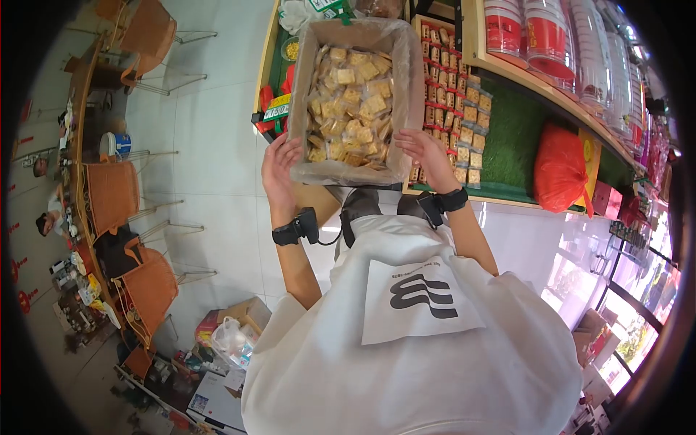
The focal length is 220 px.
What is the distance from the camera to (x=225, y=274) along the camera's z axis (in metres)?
1.591

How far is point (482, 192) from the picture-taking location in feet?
2.425

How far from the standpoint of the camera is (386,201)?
134.0 cm

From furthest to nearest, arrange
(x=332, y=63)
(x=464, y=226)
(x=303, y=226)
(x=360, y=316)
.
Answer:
(x=332, y=63)
(x=303, y=226)
(x=464, y=226)
(x=360, y=316)

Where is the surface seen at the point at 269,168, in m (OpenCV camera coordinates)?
(-0.135, -0.077, 0.366)

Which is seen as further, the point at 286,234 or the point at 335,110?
the point at 335,110

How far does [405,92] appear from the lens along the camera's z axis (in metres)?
0.492

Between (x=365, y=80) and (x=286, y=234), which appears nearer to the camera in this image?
(x=286, y=234)

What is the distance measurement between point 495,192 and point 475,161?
0.518ft

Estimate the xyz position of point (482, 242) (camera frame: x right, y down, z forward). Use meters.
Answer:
(0.258, 0.056, 0.364)

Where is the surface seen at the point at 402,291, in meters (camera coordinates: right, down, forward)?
(0.078, 0.110, 0.295)

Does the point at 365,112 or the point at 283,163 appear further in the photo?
the point at 365,112

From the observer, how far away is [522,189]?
746 mm

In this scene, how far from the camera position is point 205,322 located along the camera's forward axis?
4.927 feet

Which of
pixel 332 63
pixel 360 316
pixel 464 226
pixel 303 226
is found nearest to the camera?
pixel 360 316

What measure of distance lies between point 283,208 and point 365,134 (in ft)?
1.343

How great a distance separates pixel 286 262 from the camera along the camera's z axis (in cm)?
41.8

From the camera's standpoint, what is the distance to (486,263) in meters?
0.359

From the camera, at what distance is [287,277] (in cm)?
42.0

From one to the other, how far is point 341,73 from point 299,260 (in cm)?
56.5

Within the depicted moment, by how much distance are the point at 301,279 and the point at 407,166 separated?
1.246ft

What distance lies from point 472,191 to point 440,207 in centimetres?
45.8

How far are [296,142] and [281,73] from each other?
51.0 centimetres
